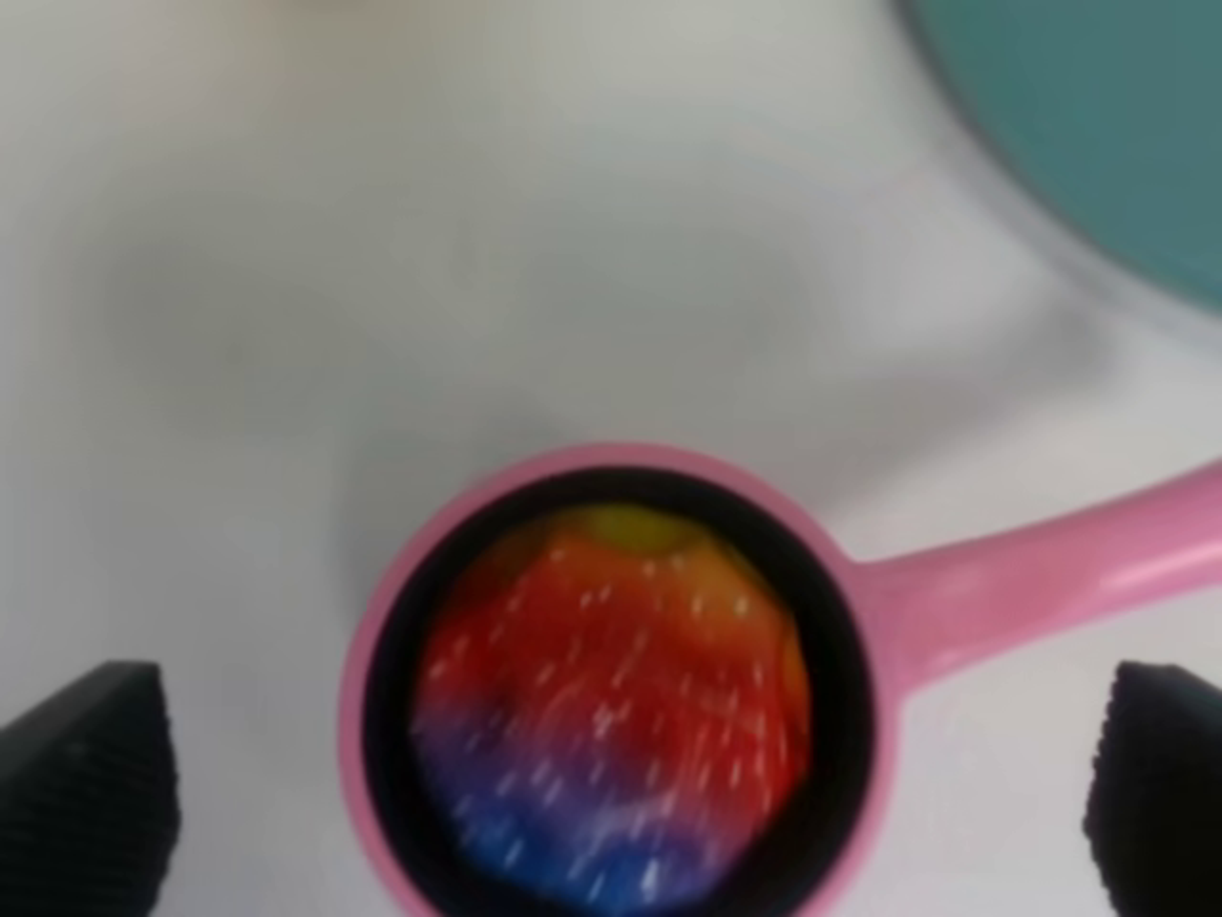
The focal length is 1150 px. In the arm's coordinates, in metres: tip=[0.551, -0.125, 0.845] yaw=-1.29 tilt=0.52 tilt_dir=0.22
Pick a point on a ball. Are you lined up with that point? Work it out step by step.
Ball: at (611, 709)
Where the gripper would land: (628, 720)
Gap right in the picture: about -0.003 m
Gap up in the picture: about 0.002 m
Picture right, in the arm's axes = (cos(yaw), sin(yaw)) = (cos(-1.29), sin(-1.29)) = (0.277, -0.961)
Picture up, in the arm's axes = (-sin(yaw), cos(yaw)) = (0.961, 0.277)
Move = gap right * picture right + gap up * picture up = -0.003 * (0.277, -0.961) + 0.002 * (0.961, 0.277) = (0.001, 0.003) m
New position = tip + move = (0.551, -0.125) + (0.001, 0.003) = (0.552, -0.122) m
Length of the move = sqrt(0.001^2 + 0.003^2) = 0.003 m
Lined up (within 0.02 m)? 0.003 < 0.02, so yes
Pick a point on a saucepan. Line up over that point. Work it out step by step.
Saucepan: at (1032, 595)
Where the gripper would land: (628, 720)
Gap right in the picture: about 0.059 m
Gap up in the picture: about 0.018 m
Picture right, in the arm's axes = (cos(yaw), sin(yaw)) = (cos(-1.29), sin(-1.29)) = (0.277, -0.961)
Picture up, in the arm's axes = (-sin(yaw), cos(yaw)) = (0.961, 0.277)
Move = gap right * picture right + gap up * picture up = 0.059 * (0.277, -0.961) + 0.018 * (0.961, 0.277) = (0.034, -0.052) m
New position = tip + move = (0.551, -0.125) + (0.034, -0.052) = (0.585, -0.177) m
Length of the move = sqrt(0.034^2 + (-0.052)^2) = 0.062 m
Lined up before the move (within 0.02 m)? 0.062 >= 0.02, so no
